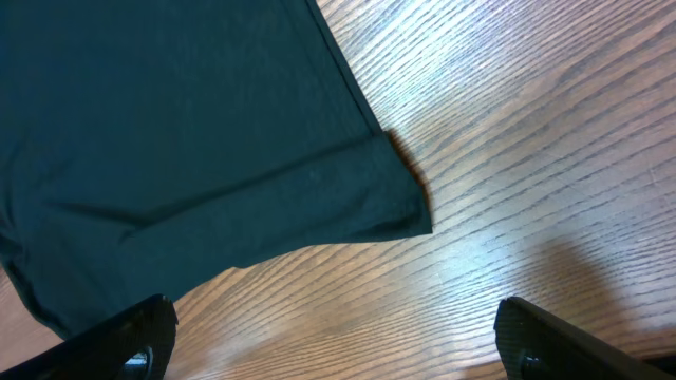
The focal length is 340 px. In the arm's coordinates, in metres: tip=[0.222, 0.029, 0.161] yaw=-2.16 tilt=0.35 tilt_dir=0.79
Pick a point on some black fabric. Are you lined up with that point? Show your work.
Black fabric: pixel (198, 154)
Going straight down, the gripper lands at: (418, 157)
Gap right in the image ~ -0.200 m
Gap up in the image ~ -0.018 m
Image right, in the arm's axes = (cos(yaw), sin(yaw)) = (cos(-2.16), sin(-2.16)) = (-0.556, -0.831)
Image up, in the arm's axes = (-sin(yaw), cos(yaw)) = (0.831, -0.556)
Move = gap right * image right + gap up * image up = -0.200 * (-0.556, -0.831) + (-0.018) * (0.831, -0.556) = (0.096, 0.176) m
Goal = tip + move = (0.222, 0.029) + (0.096, 0.176) = (0.318, 0.205) m
Length of the move = sqrt(0.096**2 + 0.176**2) = 0.200 m
Lined up (within 0.02 m)? 0.200 >= 0.02, so no
